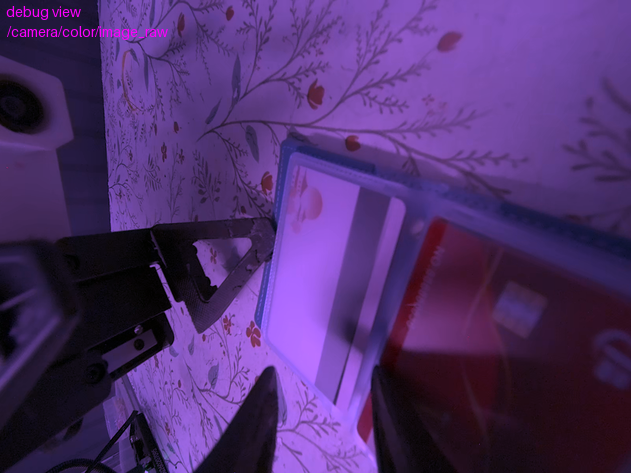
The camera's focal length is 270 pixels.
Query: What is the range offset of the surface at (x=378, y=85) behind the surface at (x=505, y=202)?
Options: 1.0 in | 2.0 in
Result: 1.0 in
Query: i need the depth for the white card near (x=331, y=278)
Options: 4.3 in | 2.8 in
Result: 4.3 in
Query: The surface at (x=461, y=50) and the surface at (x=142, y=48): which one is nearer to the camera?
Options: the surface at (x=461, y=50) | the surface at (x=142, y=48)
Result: the surface at (x=461, y=50)
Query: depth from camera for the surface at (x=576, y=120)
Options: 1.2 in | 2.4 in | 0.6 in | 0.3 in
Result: 2.4 in
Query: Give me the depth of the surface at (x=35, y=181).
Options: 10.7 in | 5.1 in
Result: 5.1 in
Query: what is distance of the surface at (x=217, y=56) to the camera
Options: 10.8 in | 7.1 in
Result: 7.1 in
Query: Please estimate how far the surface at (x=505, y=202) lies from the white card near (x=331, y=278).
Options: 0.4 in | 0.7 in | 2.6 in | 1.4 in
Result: 2.6 in
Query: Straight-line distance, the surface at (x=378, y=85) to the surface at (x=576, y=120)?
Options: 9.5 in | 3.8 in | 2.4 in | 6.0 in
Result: 2.4 in
